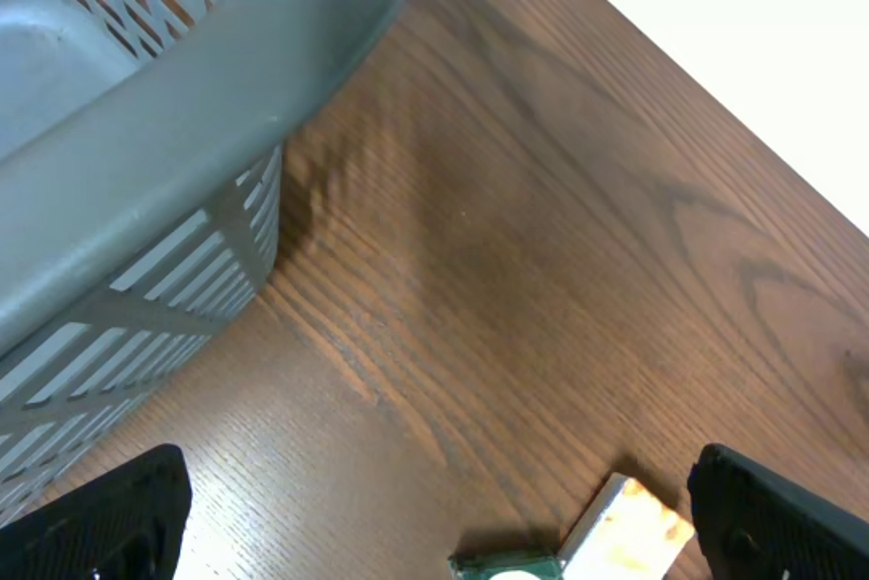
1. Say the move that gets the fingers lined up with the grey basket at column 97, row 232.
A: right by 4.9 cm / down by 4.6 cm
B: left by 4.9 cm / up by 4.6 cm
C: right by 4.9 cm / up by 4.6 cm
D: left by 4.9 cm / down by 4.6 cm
B
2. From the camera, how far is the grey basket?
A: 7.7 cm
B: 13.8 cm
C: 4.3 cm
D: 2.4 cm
A
